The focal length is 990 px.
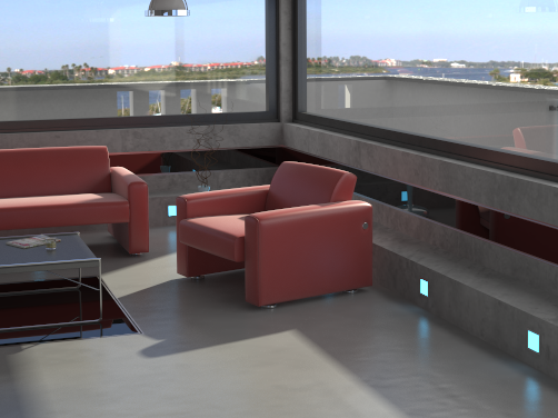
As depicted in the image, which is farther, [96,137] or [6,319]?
[96,137]

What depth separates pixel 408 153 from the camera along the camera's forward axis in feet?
26.0

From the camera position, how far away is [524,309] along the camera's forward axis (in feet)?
19.5

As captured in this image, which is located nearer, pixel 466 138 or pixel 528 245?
pixel 528 245

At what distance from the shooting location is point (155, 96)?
33.2 ft

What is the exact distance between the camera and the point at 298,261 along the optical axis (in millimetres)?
7024

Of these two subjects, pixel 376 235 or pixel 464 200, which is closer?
pixel 464 200

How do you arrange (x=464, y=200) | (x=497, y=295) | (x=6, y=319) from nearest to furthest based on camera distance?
(x=497, y=295)
(x=6, y=319)
(x=464, y=200)

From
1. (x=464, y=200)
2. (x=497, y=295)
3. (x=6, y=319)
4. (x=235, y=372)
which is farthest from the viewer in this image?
(x=464, y=200)

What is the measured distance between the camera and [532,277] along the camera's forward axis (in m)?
6.48

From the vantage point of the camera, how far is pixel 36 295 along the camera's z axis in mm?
7306

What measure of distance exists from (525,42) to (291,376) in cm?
276

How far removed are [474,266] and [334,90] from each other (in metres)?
3.17

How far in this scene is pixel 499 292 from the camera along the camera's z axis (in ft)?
20.7

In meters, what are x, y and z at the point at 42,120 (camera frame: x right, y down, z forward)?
(-2.37, -0.88, 9.72)

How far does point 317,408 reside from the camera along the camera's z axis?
5.19m

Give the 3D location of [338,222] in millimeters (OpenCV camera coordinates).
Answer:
(422, 95, 7186)

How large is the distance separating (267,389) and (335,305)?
1.75 meters

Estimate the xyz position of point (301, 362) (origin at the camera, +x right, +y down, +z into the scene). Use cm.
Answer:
(13, 89, 588)

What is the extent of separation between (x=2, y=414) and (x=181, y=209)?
2.87 m

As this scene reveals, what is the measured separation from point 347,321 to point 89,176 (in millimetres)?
3345

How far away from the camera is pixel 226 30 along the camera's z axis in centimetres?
1028

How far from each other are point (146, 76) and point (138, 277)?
2939 mm
